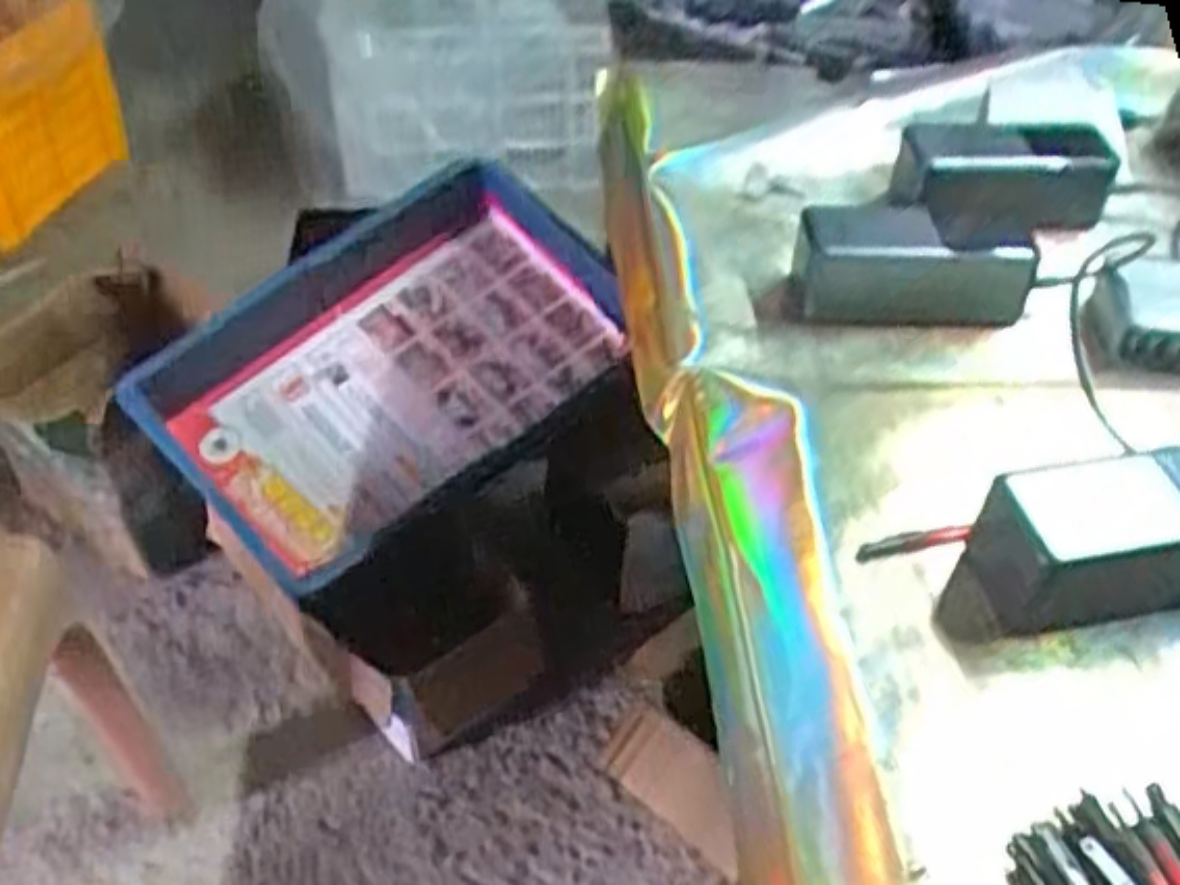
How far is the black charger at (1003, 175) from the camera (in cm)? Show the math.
Opposite edges: (890, 179), (1115, 179)
Physical size: about 13.8 cm
Size in the image = 1115 - 890 = 225 px
Focal length: about 1160 px
Distance from the camera = focal length * physical size / size in the image = 1160 * 13.8 / 225 = 71.1 cm
